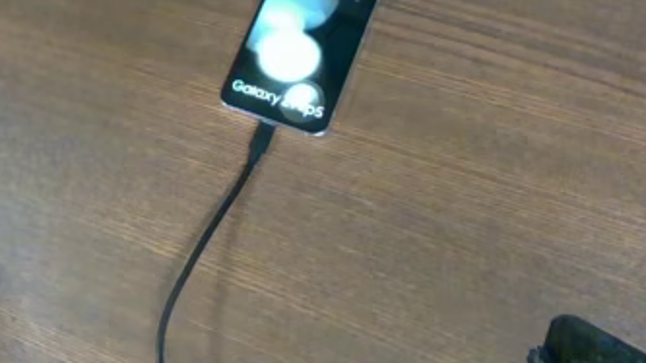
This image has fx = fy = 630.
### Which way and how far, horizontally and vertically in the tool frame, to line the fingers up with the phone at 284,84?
The gripper should go 2.4 centimeters right and 7.8 centimeters down.

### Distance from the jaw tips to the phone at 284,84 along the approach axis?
That'd be 29.5 centimeters.

